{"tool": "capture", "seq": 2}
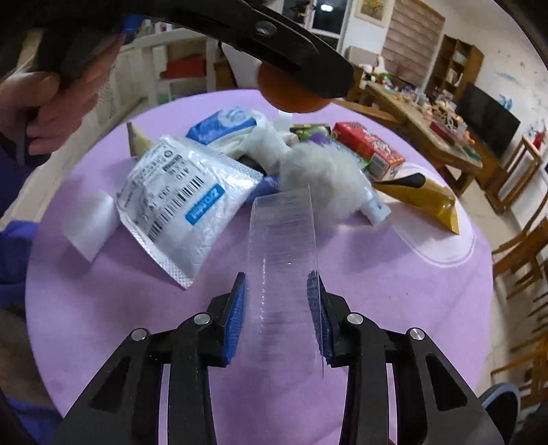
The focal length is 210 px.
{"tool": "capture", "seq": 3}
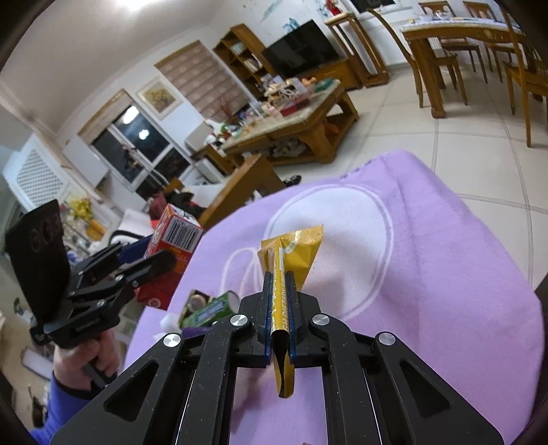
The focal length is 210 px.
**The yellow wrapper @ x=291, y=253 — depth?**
Approximately 14.8 cm.

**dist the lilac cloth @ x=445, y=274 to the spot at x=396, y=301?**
Approximately 4.8 cm.

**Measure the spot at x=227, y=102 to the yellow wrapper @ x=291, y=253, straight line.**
Approximately 430.8 cm.

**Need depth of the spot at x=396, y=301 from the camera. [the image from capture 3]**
Approximately 14.7 cm.

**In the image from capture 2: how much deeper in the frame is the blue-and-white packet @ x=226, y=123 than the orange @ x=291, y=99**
Approximately 9.7 cm.

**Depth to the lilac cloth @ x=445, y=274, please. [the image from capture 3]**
Approximately 12.8 cm.

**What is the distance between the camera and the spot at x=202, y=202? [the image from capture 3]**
Approximately 167.5 cm.

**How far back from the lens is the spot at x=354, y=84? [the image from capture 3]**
Approximately 237.5 cm.

